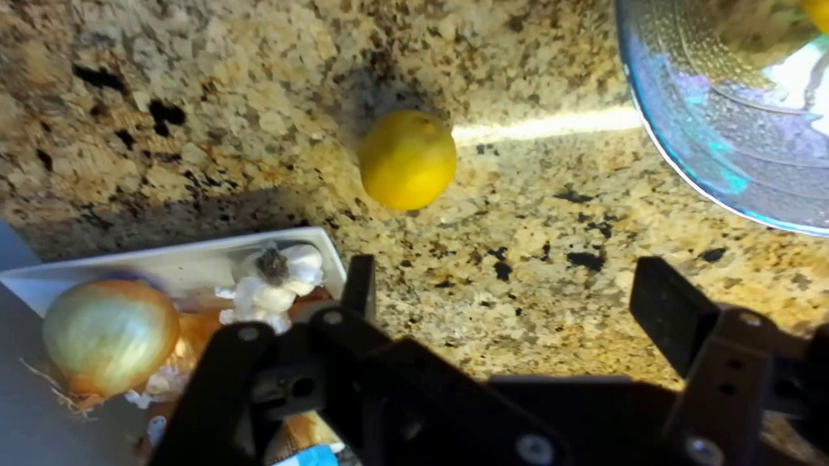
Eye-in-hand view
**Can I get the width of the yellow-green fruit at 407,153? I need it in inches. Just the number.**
2.1

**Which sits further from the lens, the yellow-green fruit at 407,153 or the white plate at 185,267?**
white plate

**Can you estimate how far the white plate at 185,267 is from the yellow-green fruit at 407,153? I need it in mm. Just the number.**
228

